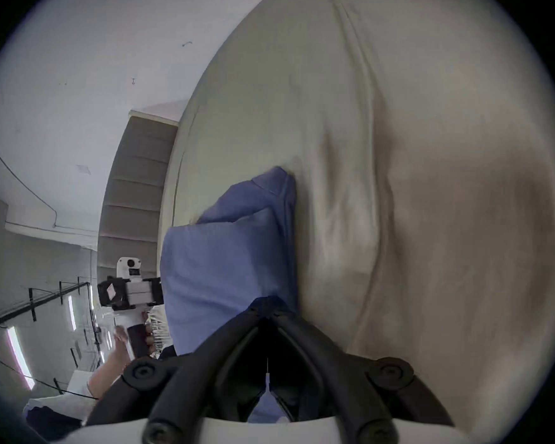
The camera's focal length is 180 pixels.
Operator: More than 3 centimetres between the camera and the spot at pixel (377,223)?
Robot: yep
